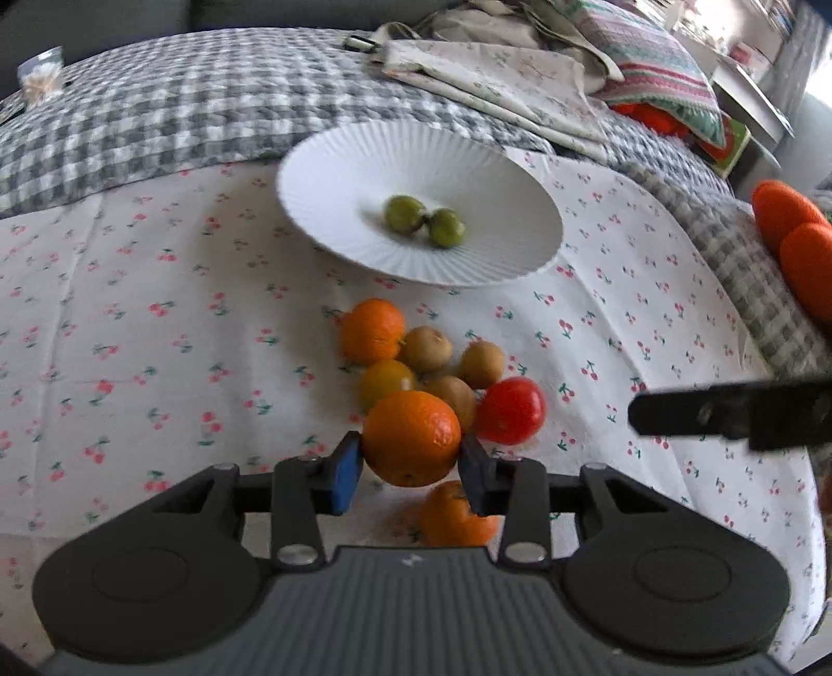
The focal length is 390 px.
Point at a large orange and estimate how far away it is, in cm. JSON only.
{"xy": [411, 435], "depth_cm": 12.7}
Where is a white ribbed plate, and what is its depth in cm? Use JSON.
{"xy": [336, 181], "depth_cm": 27.5}
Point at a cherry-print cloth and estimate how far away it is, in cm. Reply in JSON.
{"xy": [169, 317], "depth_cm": 20.5}
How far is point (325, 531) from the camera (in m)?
0.16
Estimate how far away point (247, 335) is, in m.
0.21
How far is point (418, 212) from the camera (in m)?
0.26
